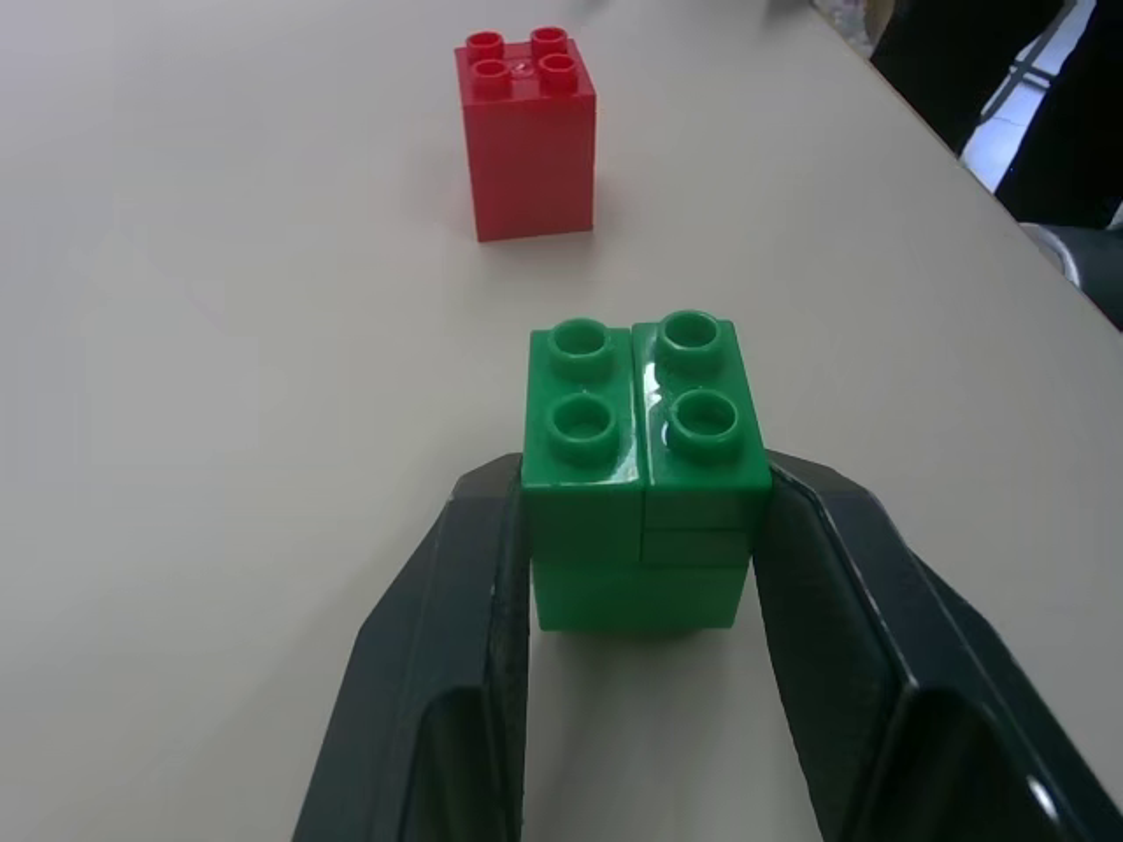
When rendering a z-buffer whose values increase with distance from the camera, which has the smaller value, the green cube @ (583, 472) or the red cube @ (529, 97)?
The green cube.

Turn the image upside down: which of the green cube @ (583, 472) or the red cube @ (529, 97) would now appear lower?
The red cube.

